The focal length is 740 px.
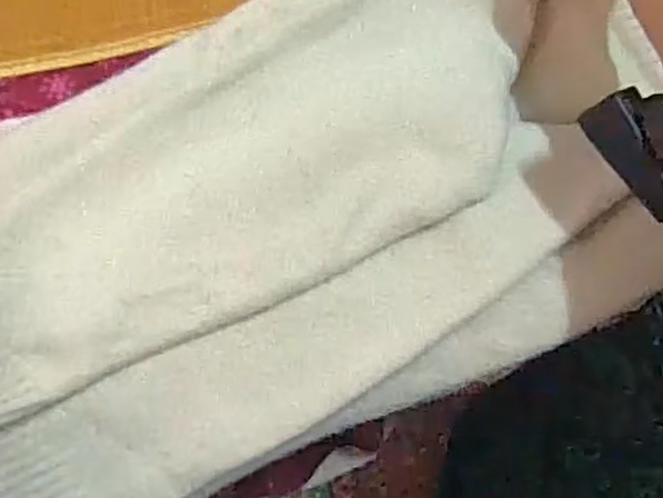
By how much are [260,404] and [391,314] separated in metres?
0.090

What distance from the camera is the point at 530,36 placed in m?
0.468

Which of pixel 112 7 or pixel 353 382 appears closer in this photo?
pixel 353 382

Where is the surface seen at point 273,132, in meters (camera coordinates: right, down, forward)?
(-0.033, -0.068, 0.425)

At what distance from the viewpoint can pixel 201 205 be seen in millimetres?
422

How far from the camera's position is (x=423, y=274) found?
1.399 feet

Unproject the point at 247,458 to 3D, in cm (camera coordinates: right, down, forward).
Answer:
(-4.7, 11.7, 43.5)

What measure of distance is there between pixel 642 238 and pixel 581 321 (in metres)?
0.060

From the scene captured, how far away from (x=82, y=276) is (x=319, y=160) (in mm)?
146

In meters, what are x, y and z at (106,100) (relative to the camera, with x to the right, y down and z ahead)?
(-0.137, -0.092, 0.454)

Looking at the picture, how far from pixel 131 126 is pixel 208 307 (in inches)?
4.73

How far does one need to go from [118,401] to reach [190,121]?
0.163m

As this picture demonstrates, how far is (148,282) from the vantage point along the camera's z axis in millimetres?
415

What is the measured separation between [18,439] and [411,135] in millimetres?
272

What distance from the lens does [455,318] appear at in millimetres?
433

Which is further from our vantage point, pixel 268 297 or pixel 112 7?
pixel 112 7

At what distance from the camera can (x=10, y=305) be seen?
1.378 ft

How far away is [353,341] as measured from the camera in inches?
17.07

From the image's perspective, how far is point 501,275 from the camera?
42.7 centimetres

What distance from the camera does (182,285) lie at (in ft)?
1.362
